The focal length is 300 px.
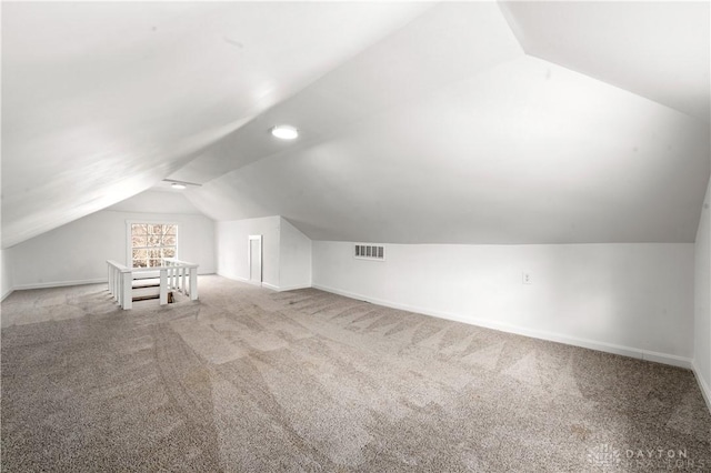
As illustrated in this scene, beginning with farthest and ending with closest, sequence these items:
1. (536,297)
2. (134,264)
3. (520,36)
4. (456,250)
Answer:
(134,264)
(456,250)
(536,297)
(520,36)

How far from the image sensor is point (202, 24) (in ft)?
2.50

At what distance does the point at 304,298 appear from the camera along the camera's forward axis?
224 inches

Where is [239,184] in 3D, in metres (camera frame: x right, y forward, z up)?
(-2.09, 5.44, 0.93)

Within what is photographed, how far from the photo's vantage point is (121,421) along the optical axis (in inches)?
77.2

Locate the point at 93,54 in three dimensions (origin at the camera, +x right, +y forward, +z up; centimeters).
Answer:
(-57, 66, 40)

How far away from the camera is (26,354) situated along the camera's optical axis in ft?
9.86

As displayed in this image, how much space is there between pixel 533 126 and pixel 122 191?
495 centimetres

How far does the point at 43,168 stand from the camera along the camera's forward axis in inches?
55.7

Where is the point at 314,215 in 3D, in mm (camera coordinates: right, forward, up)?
(-726, 5402, 368)

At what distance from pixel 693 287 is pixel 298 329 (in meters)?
4.05

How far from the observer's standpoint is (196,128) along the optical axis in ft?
6.44

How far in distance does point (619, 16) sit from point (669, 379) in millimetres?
3065

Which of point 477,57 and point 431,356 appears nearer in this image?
point 477,57

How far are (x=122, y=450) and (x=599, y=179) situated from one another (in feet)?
12.3

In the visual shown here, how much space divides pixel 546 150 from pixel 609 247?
1.63m

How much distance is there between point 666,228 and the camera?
272 cm

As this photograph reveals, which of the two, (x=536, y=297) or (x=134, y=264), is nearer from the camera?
(x=536, y=297)

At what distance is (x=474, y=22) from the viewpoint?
4.58ft

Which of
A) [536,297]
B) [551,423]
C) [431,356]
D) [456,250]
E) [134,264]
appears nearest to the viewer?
[551,423]

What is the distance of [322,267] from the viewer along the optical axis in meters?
6.57

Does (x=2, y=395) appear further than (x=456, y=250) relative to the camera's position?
No

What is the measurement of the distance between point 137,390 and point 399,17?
3.03 meters
